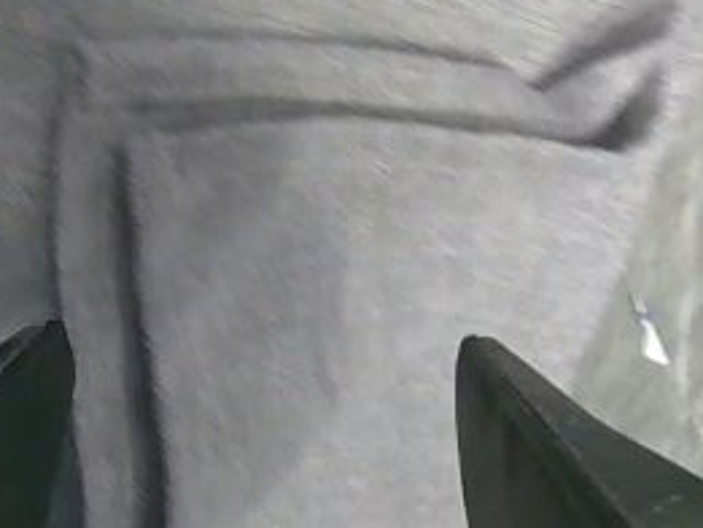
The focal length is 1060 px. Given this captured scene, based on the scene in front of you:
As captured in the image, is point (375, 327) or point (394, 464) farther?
point (394, 464)

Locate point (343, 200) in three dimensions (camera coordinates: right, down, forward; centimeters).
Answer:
(-0.2, -1.2, 19.7)

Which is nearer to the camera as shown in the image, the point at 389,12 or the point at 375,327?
the point at 389,12

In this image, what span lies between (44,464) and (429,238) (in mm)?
103

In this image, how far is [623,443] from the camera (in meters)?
0.10

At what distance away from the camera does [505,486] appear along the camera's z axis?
0.12 metres

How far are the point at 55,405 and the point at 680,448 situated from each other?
9.97 inches

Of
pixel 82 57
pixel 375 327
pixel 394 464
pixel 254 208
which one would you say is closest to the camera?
pixel 82 57

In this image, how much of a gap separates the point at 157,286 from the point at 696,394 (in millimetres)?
218

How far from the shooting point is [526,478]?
10.6 centimetres

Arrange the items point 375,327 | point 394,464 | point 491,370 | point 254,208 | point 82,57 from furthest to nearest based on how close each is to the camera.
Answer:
1. point 394,464
2. point 375,327
3. point 254,208
4. point 82,57
5. point 491,370

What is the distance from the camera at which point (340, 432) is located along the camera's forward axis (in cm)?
22.2

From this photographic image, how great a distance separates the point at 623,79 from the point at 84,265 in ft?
0.44

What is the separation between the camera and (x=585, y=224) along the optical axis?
252 mm

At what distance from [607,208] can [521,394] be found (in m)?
0.15

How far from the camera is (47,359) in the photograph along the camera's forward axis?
5.37 inches

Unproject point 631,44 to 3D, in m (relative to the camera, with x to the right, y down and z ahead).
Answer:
(0.063, -0.049, 0.239)

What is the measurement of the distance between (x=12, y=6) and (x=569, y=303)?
161mm

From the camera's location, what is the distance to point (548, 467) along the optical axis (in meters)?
0.10

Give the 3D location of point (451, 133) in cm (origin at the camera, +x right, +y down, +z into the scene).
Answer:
(2.0, -2.6, 21.0)

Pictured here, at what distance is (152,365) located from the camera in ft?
0.60

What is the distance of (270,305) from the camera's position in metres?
0.20
